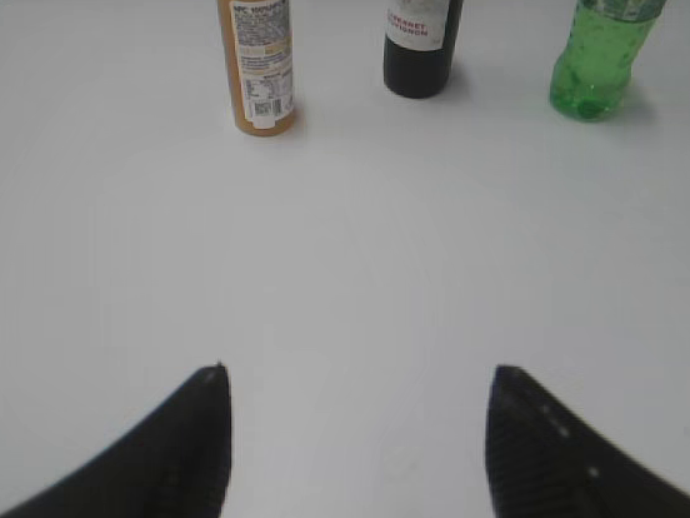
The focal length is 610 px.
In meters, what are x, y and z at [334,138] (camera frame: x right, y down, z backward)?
(-0.009, -0.101, -0.509)

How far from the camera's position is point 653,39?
61.2 centimetres

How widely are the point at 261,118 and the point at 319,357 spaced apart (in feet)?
0.694

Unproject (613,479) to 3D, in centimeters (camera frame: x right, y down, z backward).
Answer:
(3.4, 2.8, -8.0)

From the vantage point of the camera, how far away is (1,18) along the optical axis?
0.607 meters

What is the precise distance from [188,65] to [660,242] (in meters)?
0.425

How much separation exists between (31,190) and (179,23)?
0.804 feet

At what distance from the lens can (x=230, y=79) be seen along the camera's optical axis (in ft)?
1.562

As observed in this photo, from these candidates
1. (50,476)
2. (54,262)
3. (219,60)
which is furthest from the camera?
(219,60)

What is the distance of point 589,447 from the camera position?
0.289 ft

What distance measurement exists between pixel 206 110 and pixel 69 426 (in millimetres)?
285

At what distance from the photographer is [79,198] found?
46.0 cm

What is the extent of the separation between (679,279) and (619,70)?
17.5 centimetres

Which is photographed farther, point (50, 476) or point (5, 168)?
point (5, 168)

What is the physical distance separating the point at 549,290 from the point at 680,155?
19.4cm

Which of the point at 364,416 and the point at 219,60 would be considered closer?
the point at 364,416

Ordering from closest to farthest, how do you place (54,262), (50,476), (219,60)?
1. (50,476)
2. (54,262)
3. (219,60)

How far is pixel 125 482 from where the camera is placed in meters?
0.078

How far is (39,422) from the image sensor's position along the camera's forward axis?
0.352m

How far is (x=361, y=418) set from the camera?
35.7 centimetres

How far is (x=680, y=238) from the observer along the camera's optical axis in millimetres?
449

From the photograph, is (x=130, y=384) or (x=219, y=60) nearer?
(x=130, y=384)

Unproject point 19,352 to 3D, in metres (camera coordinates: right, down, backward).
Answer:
(-0.198, 0.057, -0.379)
